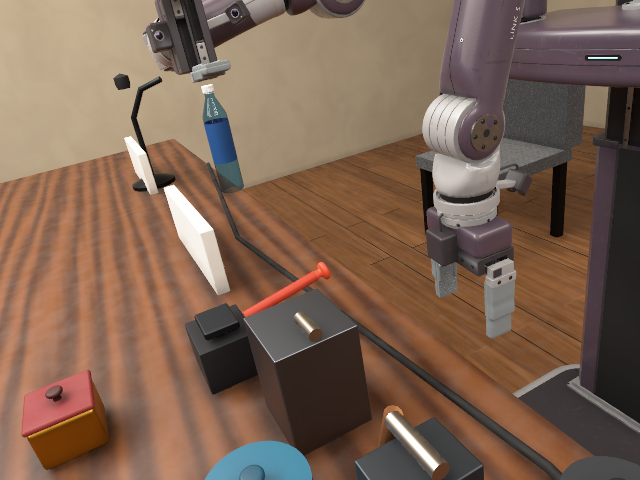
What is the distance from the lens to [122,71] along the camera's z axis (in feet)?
10.828

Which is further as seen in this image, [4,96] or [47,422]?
[4,96]

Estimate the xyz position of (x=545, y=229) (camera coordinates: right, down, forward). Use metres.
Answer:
(1.161, -0.054, 2.578)

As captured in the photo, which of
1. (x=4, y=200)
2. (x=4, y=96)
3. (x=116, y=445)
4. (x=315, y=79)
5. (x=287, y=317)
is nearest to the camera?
(x=287, y=317)

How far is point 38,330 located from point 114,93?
2789mm

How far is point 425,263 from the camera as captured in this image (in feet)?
8.079

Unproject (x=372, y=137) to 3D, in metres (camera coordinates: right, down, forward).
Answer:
(0.454, -0.886, 4.329)

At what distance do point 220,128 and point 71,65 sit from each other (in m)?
2.353

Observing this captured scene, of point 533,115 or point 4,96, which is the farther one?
point 4,96

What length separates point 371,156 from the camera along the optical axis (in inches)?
164.64

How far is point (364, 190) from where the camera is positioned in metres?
3.496

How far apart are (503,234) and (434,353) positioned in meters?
0.233

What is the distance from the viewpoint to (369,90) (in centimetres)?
416.8

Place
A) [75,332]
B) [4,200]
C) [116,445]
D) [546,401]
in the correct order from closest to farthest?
[116,445]
[75,332]
[546,401]
[4,200]

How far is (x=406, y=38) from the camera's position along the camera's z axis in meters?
4.166

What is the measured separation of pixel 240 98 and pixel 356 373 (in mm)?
3422

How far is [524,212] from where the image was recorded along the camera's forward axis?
2.791 m

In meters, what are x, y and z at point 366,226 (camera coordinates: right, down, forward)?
(0.275, -0.080, 2.958)

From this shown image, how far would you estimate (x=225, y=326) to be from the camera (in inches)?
26.66

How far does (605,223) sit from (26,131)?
130.20 inches

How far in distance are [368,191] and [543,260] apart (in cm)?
141.3

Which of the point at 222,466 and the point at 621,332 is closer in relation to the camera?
the point at 222,466

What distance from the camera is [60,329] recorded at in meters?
0.910
